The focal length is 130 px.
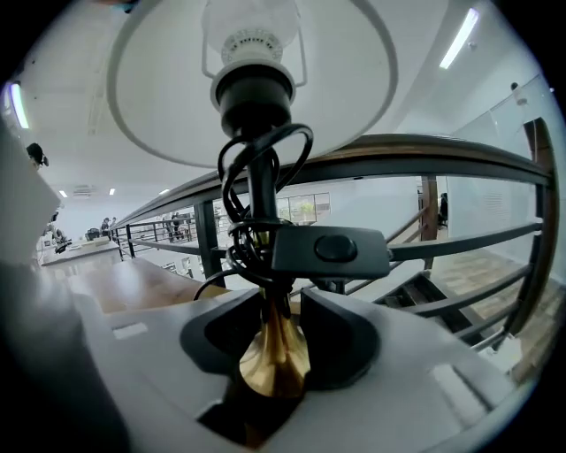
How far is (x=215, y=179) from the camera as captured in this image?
11.38 inches

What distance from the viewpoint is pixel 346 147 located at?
19.1 cm

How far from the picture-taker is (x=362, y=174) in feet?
0.67

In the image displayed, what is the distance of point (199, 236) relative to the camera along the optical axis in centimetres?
39.1

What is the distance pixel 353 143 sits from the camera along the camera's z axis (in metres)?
0.19

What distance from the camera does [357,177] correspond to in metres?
0.21
